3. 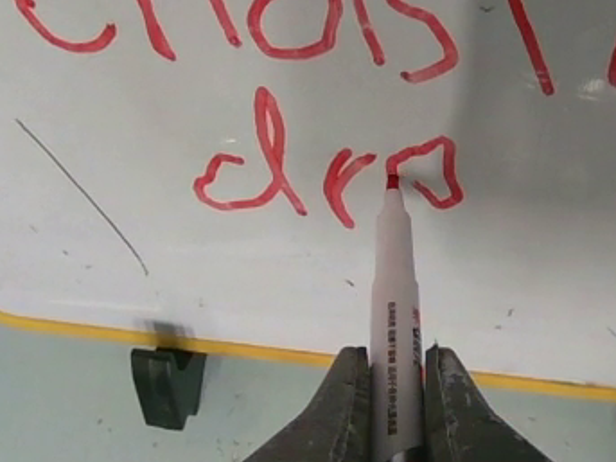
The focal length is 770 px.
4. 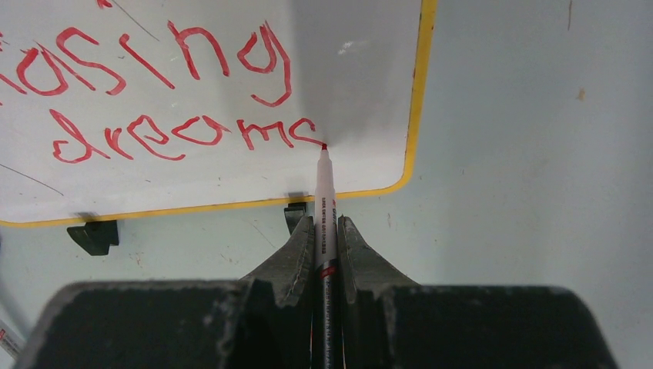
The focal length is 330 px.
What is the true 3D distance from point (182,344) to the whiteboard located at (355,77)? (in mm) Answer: Around 138 mm, point to point.
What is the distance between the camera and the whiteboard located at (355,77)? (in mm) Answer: Roughly 150 mm from the viewpoint.
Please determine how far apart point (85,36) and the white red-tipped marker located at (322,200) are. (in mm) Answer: Estimated: 117 mm.
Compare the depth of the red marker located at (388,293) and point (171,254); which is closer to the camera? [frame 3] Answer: The nearer one is the red marker located at (388,293).
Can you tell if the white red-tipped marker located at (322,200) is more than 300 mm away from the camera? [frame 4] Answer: no
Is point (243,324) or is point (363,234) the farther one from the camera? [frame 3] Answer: I think point (243,324).
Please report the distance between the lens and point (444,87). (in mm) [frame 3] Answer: It's about 171 mm away.
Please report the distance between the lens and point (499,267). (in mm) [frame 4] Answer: It's about 241 mm away.
